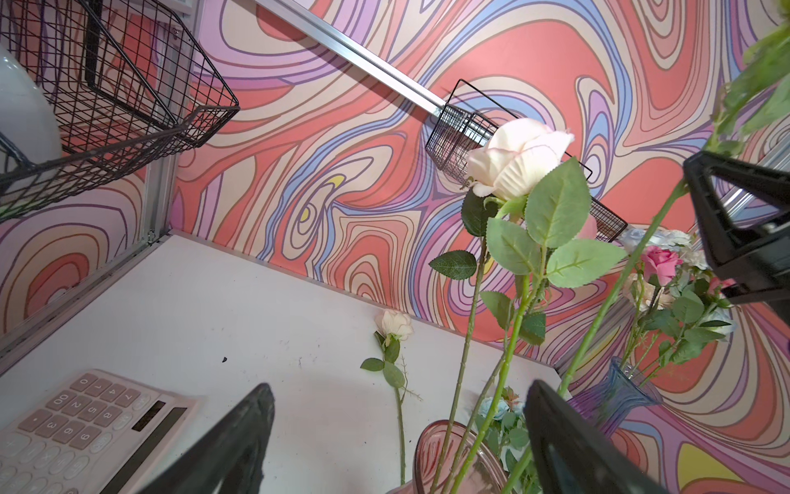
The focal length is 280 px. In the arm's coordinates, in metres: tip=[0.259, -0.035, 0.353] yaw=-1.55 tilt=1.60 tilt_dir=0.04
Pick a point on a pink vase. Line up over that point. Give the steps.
Pink vase: at (486, 477)
Going straight down, the gripper lands: below the image
Offset right in the image ≈ 0.170 m
Offset up in the image ≈ 0.080 m
Image right, in the arm's axes = (cos(yaw), sin(yaw)) = (cos(-1.55), sin(-1.55)) = (0.021, -1.000)
Image up, in the arm's axes = (-sin(yaw), cos(yaw)) = (1.000, 0.021)
Move = offset right × image right + offset up × image up = 0.170 × (0.021, -1.000) + 0.080 × (1.000, 0.021) = (0.084, -0.168) m
New position = tip + move = (0.259, -0.035) + (0.084, -0.168) = (0.343, -0.203) m
Distance to move = √(0.084² + (-0.168)²) = 0.188 m
Already lined up (within 0.02 m)? 0.188 ≥ 0.02, so no
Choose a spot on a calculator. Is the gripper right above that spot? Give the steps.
Calculator: at (86, 443)
Going straight down, the gripper lands: below the image
Offset right in the image ≈ -0.176 m
Offset up in the image ≈ 0.114 m
Image right, in the arm's axes = (cos(yaw), sin(yaw)) = (cos(-1.55), sin(-1.55)) = (0.021, -1.000)
Image up, in the arm's axes = (-sin(yaw), cos(yaw)) = (1.000, 0.021)
Move = offset right × image right + offset up × image up = -0.176 × (0.021, -1.000) + 0.114 × (1.000, 0.021) = (0.110, 0.178) m
New position = tip + move = (0.259, -0.035) + (0.110, 0.178) = (0.369, 0.143) m
Distance to move = √(0.110² + 0.178²) = 0.209 m
Lined up (within 0.02 m)? 0.209 ≥ 0.02, so no
